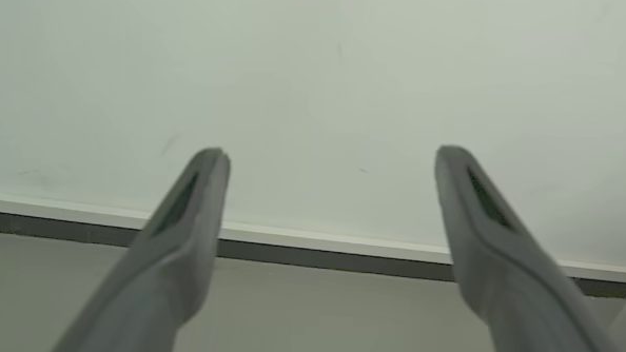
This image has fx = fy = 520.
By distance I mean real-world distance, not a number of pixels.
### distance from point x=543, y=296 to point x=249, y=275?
769 millimeters

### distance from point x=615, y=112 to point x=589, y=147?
63 millimeters

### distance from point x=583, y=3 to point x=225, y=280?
632 millimeters

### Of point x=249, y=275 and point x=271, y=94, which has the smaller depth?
Point x=271, y=94

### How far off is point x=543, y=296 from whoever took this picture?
73 millimeters

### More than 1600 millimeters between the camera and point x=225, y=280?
No

